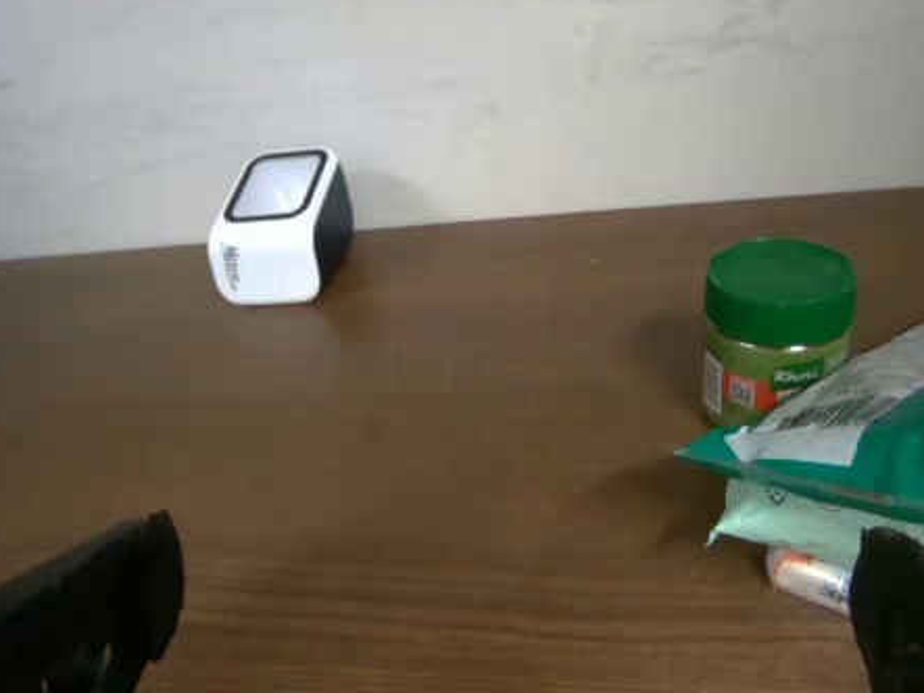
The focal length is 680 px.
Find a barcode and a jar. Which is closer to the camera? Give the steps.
Barcode: at (852, 412), depth: about 23.2 cm
Jar: at (783, 282), depth: about 30.6 cm
Depths: 23.2 < 30.6
Answer: barcode
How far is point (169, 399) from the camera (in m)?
0.45
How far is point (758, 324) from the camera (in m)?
0.30
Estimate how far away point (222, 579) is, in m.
0.31
